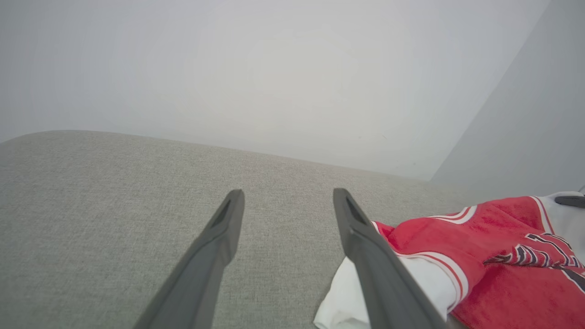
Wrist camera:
Q1. I'd like the distance from the camera to the surface at (454, 105). [centimetres] A rough figure will do. Don't use digits.
A1. Sixty-one centimetres

Q2. how far away is the surface at (83, 121) from the camera in this shot
[centimetres] A rough figure will do. Don't use digits.
A2. Forty-eight centimetres

Q3. In terms of distance from the camera, does the surface at (332, 126) exceed the surface at (313, 297)? (yes/no)
A3. Yes

Q4. What is the depth value of the surface at (204, 114), in centimetres? A rough figure will do. Don't use digits.
A4. Fifty-one centimetres

Q5. Where along the depth axis is the surface at (469, 139), counting from the camera, in centimetres? A rough figure will do. Don't use digits.
A5. Sixty-eight centimetres

Q6. Give me the range from the camera to the surface at (101, 61). [centimetres] A rough figure will do. Don't use digits.
A6. Forty-two centimetres

Q7. The surface at (332, 126) to the surface at (454, 105), how far, in centimetres? A rough figure will do. Don't use digits.
A7. Thirty-five centimetres

Q8. Determine the distance from the surface at (204, 114) to the surface at (469, 139). [centimetres] A rough figure will do. Don't use digits.
A8. Seventy-seven centimetres

